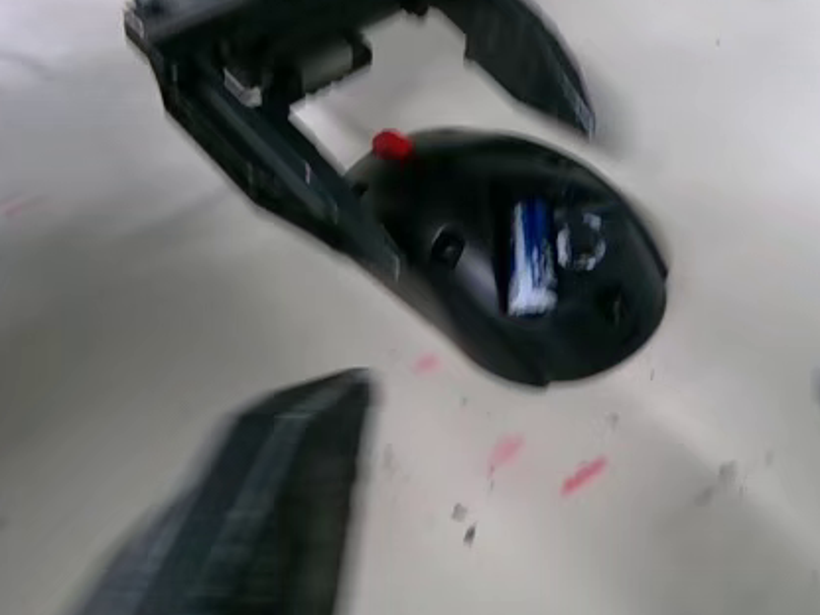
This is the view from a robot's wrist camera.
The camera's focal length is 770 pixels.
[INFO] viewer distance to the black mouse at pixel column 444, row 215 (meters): 0.206
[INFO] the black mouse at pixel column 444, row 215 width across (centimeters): 6.0
